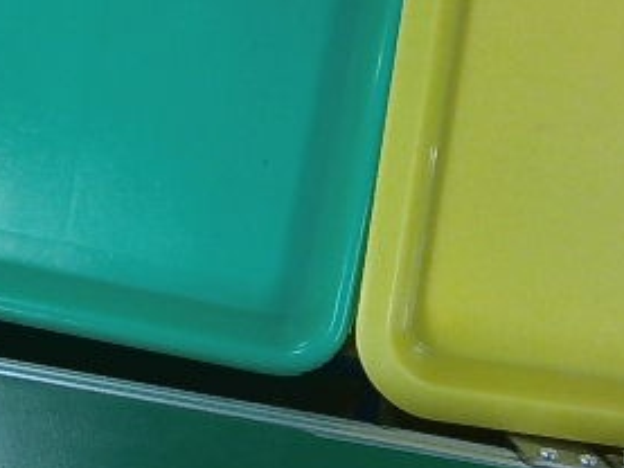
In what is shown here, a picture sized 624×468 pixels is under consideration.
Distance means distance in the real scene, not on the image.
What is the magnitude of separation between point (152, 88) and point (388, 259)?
12.3 cm

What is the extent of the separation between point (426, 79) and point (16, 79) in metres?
0.171

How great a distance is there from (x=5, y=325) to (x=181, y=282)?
0.076 metres

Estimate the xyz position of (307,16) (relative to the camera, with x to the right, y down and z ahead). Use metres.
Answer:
(-0.002, -0.090, 0.440)

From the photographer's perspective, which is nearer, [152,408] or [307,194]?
[152,408]

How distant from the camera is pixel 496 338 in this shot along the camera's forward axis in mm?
444

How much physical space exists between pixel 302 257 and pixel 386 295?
0.045m

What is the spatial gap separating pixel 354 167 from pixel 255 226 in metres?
0.051

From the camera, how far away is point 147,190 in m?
0.443

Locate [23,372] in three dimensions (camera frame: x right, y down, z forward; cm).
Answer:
(-10.6, 5.1, 38.2)

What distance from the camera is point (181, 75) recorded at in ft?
1.447

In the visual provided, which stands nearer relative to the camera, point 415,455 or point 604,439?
point 415,455

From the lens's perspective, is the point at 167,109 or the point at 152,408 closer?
the point at 152,408

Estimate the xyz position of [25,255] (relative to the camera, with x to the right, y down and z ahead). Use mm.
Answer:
(-122, 9, 445)

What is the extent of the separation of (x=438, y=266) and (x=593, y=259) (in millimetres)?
65

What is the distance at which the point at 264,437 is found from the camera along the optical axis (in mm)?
379

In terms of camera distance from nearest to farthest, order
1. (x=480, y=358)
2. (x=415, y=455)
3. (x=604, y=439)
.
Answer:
(x=415, y=455) → (x=604, y=439) → (x=480, y=358)

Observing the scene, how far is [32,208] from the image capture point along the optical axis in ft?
1.457

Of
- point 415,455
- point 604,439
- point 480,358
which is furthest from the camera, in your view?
point 480,358

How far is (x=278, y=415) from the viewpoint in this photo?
1.254 ft

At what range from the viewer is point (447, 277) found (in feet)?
1.453

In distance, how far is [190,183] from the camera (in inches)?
17.44

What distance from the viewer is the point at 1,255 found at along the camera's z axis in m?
0.445
